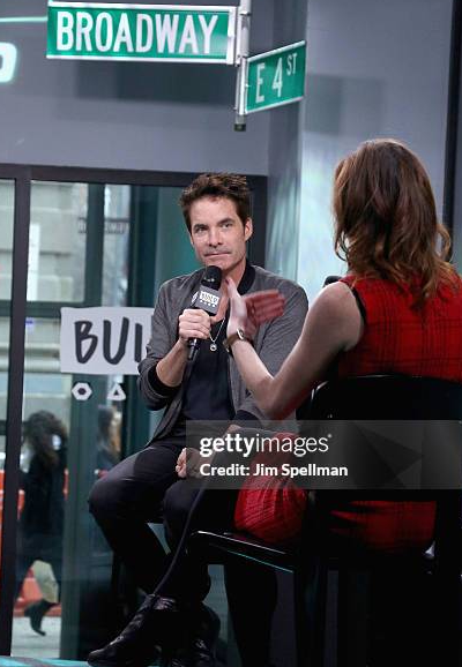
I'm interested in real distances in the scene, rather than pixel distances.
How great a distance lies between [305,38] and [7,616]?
107 inches

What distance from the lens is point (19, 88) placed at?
29.8 feet

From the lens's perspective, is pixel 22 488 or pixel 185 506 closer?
pixel 185 506

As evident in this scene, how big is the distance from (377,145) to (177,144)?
17.4 feet

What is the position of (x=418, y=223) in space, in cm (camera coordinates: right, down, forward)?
(32, -19, 383)

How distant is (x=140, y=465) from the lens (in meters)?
5.86

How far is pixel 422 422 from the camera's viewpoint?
365 centimetres

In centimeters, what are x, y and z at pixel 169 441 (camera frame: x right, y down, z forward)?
(-17, 29, 594)

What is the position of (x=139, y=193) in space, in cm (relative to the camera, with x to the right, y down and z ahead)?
(-39, -59, 937)

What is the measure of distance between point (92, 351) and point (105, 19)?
2.04m

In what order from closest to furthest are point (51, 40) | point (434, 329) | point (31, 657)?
point (434, 329) < point (51, 40) < point (31, 657)

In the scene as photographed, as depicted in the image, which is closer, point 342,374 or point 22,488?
point 342,374

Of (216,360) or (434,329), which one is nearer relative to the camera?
(434,329)

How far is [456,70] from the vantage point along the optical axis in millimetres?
7829

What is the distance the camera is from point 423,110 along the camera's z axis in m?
7.86

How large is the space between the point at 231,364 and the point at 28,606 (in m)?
3.69

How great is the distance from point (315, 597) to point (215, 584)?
18.7ft

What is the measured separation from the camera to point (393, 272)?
12.4ft

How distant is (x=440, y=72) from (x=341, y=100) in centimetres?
37

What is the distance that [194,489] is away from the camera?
539 cm

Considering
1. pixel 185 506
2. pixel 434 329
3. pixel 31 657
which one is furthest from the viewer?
pixel 31 657

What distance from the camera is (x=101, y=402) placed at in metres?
9.36

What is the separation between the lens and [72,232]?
944 cm
